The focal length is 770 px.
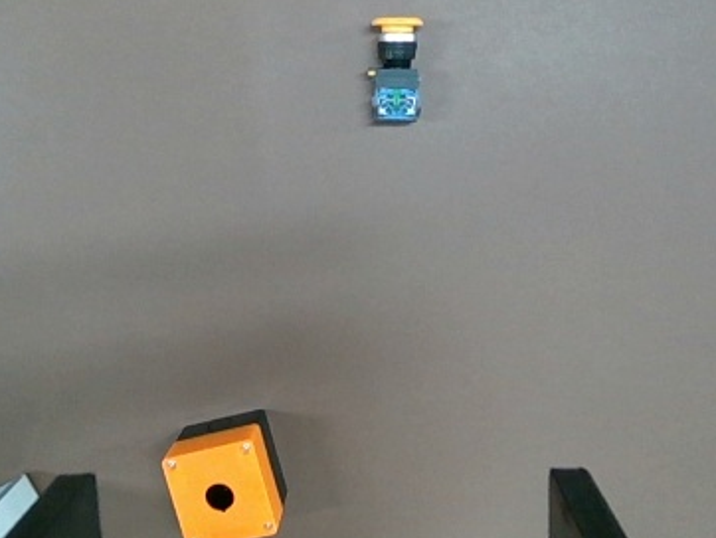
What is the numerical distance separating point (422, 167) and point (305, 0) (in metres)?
0.157

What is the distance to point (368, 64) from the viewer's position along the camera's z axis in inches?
22.93

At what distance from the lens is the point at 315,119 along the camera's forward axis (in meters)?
0.593

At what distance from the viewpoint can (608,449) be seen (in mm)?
639

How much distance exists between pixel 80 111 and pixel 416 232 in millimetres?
283

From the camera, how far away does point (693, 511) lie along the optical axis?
647 mm

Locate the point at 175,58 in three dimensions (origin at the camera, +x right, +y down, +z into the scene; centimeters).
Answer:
(-14.3, -16.5, 58.8)

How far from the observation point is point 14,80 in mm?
598

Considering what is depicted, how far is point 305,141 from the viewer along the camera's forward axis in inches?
23.51

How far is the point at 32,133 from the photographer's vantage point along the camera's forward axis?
1.988ft

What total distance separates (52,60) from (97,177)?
9.8 centimetres

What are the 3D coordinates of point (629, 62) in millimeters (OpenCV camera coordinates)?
(210, -159, 573)

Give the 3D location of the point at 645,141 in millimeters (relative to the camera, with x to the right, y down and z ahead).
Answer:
(225, -100, 585)

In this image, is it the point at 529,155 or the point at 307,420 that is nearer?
the point at 529,155

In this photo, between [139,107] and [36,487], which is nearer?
[139,107]

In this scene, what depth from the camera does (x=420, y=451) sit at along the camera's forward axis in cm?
64.7

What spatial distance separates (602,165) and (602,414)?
205mm

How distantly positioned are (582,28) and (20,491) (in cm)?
57.7

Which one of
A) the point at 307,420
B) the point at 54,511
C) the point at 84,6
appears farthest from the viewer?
the point at 307,420

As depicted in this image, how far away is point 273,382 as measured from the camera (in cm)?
64.0

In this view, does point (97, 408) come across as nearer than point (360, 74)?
No

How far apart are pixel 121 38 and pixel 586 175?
14.91 inches

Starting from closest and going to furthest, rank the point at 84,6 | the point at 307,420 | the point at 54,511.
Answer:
1. the point at 54,511
2. the point at 84,6
3. the point at 307,420
